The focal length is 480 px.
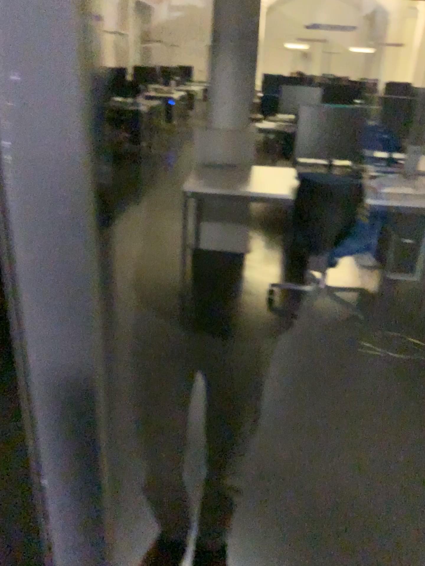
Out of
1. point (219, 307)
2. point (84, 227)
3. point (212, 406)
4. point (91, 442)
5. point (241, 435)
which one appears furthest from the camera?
point (212, 406)

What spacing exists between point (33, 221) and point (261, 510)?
1.62 meters

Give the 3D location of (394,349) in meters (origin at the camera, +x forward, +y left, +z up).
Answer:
(2.71, -1.04, -0.41)

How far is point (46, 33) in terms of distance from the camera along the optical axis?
318 millimetres

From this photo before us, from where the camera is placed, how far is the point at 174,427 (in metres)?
1.75

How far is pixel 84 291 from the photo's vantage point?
420 mm

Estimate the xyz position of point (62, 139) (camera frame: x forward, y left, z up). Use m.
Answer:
(0.35, 0.11, 0.10)

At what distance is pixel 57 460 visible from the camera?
434 millimetres

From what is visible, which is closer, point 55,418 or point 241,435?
point 55,418

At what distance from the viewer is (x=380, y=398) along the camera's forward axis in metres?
2.29

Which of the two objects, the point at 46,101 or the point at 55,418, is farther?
the point at 55,418

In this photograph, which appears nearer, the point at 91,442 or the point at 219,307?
the point at 91,442

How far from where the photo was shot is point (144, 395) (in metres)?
2.18

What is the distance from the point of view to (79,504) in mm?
456

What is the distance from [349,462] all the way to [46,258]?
1.84 m

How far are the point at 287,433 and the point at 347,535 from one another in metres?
0.50

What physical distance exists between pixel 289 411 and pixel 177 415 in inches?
36.3

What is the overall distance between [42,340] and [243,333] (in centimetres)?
66

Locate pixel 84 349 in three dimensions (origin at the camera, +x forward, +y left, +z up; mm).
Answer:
(425, 114, -65)

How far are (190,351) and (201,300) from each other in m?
0.13

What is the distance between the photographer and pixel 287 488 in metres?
1.77

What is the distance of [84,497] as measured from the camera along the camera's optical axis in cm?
46

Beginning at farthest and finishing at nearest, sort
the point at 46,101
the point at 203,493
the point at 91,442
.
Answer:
the point at 203,493 → the point at 91,442 → the point at 46,101
